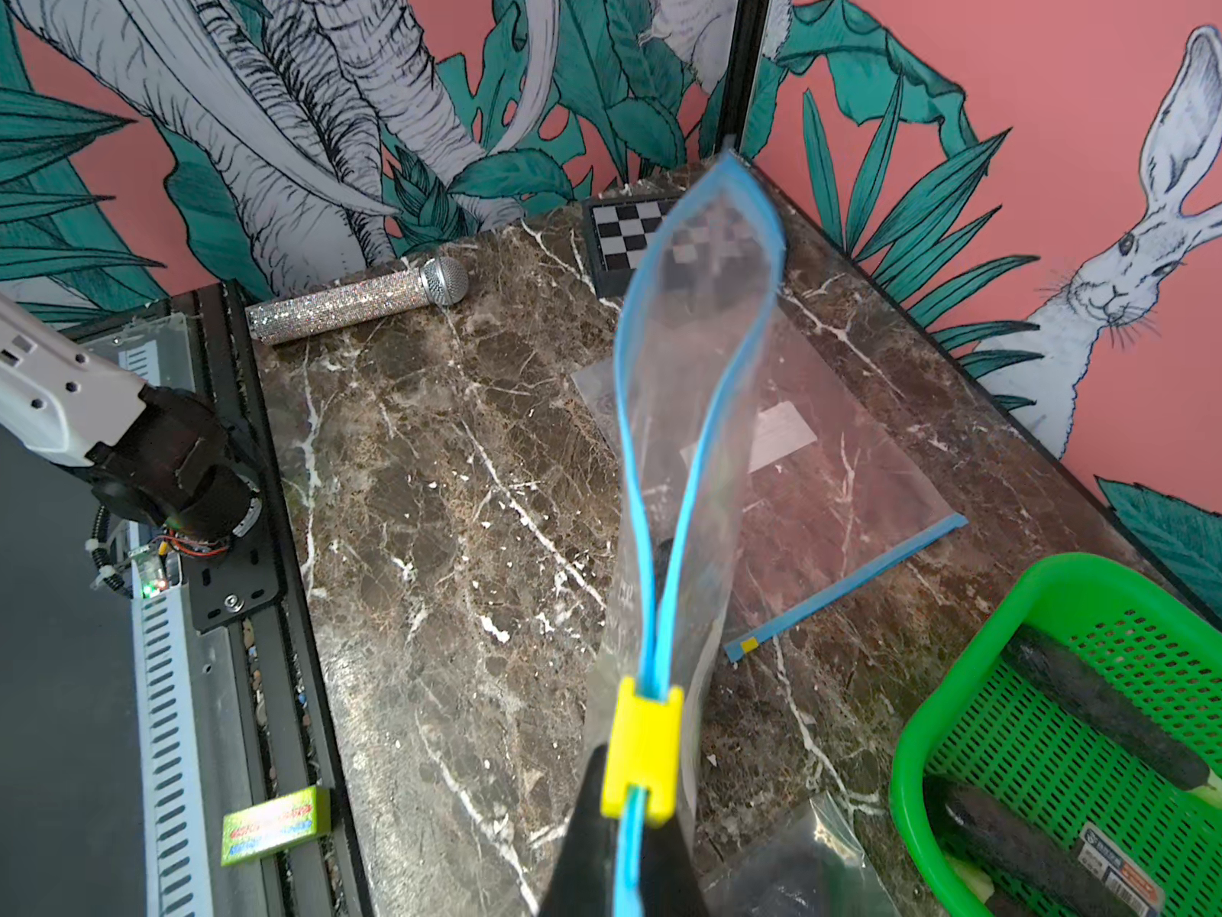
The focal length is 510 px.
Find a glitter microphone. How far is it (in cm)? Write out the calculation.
Location: (433, 284)
Edges: (249, 324), (467, 276)
Span in pixels = √((467 - 249)² + (324 - 276)²) = 223 px
Actual span ≈ 23.6 cm
Distance = focal length × actual span / span in pixels = 510 × 23.6 / 223 = 54.0 cm
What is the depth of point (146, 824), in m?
0.37
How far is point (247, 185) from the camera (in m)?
0.57
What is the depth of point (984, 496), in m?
0.51
